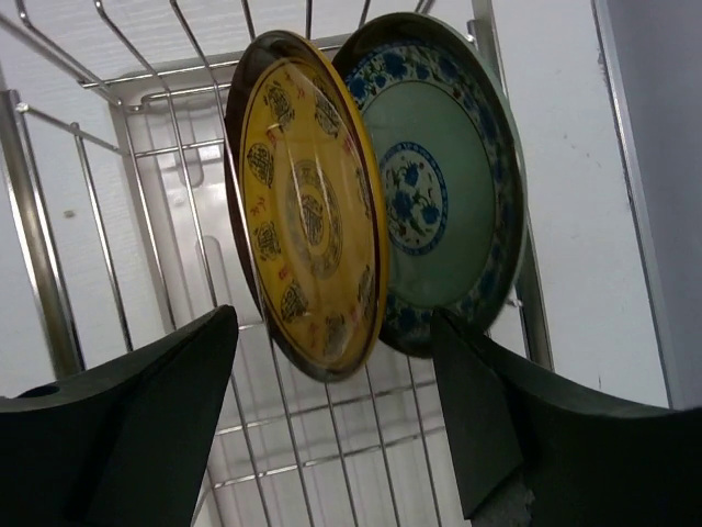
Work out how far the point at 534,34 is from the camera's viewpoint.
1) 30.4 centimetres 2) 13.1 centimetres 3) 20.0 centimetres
1
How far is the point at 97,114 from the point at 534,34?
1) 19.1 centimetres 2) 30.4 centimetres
2
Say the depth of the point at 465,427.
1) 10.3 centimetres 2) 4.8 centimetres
1
